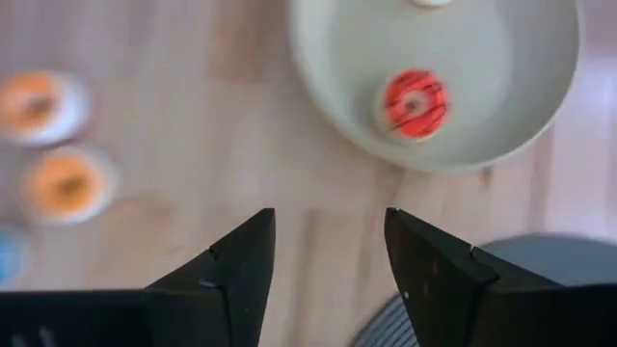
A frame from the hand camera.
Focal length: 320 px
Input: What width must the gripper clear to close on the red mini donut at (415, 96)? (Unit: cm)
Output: Roughly 4.1 cm.
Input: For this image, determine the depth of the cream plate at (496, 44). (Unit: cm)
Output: Somewhere near 22.1 cm.
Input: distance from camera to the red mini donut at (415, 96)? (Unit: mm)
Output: 198 mm from the camera.
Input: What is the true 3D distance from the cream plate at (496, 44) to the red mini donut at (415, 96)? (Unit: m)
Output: About 0.082 m, straight-line.
